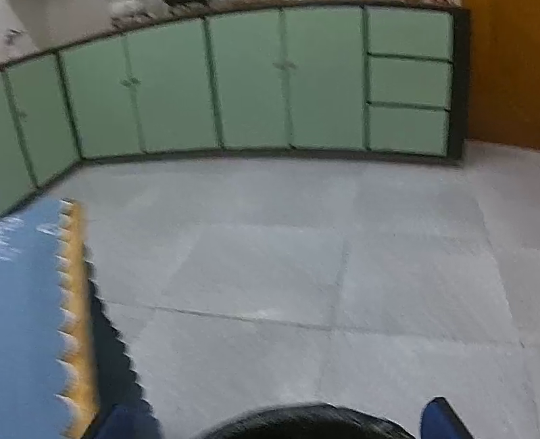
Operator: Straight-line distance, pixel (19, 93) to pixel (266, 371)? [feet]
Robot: approximately 6.3 ft
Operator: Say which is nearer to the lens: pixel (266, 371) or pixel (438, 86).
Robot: pixel (266, 371)
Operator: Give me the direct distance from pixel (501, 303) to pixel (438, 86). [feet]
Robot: approximately 3.6 ft
